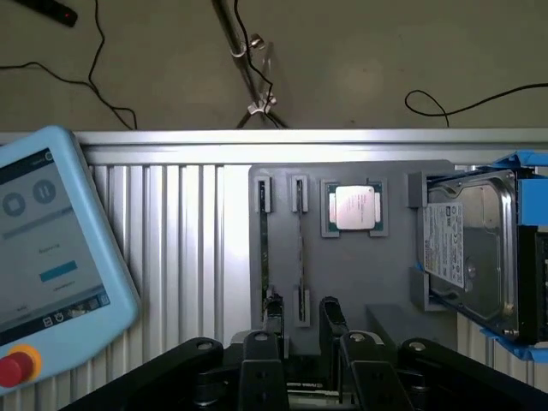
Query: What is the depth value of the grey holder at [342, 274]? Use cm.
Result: 33.8 cm
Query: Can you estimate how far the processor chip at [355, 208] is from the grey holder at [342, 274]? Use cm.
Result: 6.8 cm
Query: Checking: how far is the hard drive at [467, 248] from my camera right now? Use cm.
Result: 23.2 cm
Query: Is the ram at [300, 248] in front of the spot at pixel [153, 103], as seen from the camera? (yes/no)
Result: Yes
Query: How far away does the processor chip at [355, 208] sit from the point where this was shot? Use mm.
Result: 325 mm
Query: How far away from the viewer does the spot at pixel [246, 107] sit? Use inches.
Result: 46.1 in
